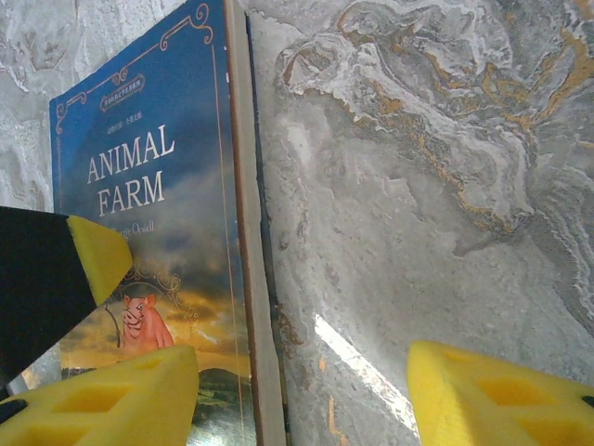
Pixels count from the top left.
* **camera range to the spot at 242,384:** 12.7 centimeters
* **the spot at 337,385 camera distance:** 12.9 centimeters
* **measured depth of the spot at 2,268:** 11.6 centimeters
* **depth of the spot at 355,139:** 12.6 centimeters
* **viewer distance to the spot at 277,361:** 13.8 centimeters
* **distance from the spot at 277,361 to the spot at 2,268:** 9.8 centimeters
